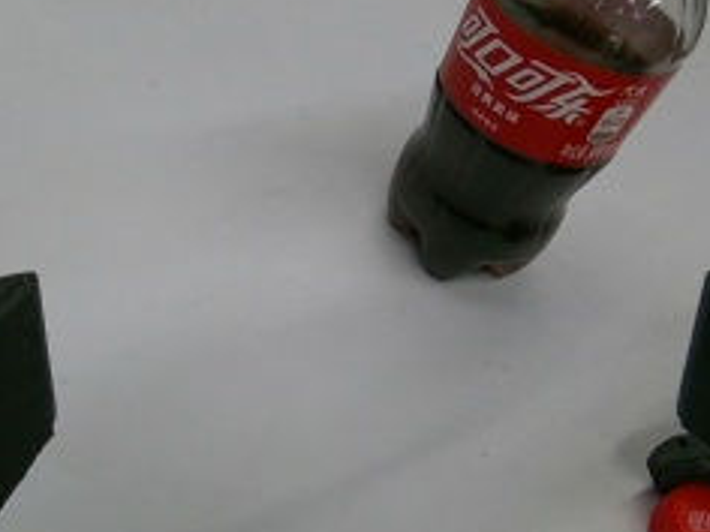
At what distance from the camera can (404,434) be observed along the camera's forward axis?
0.665 ft

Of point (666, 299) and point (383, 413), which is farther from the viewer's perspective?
point (666, 299)

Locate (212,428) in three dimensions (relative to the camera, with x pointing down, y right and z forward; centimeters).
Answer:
(4.7, -4.2, 18.7)

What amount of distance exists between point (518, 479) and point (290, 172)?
0.141m

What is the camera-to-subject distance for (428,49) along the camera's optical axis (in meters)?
0.343

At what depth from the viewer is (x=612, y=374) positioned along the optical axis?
24.0 centimetres

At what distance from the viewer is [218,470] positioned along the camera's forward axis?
180mm

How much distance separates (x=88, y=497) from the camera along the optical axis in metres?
0.166

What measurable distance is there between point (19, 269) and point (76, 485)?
0.075 metres

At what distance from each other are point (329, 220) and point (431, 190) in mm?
45

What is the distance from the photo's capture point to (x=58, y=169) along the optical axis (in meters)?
0.231

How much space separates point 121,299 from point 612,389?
173 mm

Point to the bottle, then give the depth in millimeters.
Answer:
[524,109], 185 millimeters

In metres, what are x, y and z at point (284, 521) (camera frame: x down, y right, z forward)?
(0.070, -0.020, 0.176)

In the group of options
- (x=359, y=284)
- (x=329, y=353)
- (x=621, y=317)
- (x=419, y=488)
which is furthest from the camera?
(x=621, y=317)

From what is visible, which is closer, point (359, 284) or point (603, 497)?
point (603, 497)

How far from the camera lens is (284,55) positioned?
1.009 feet

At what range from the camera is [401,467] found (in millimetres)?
196
